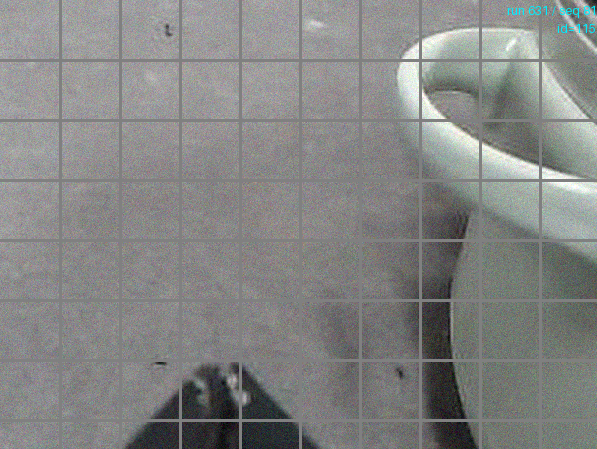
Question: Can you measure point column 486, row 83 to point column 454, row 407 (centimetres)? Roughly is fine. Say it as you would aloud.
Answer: Eleven centimetres.

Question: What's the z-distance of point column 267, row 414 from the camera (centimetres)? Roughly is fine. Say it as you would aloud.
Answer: Eleven centimetres.

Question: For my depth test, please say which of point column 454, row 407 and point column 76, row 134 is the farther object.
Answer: Point column 76, row 134.

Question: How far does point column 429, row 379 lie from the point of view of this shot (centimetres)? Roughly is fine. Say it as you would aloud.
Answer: Thirty-one centimetres.

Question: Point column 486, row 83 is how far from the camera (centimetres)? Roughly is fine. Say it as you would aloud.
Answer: Twenty-three centimetres.

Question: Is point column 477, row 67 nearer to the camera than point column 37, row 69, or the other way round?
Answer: Point column 477, row 67.

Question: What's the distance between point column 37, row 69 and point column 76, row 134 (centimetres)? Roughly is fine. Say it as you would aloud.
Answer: Six centimetres.

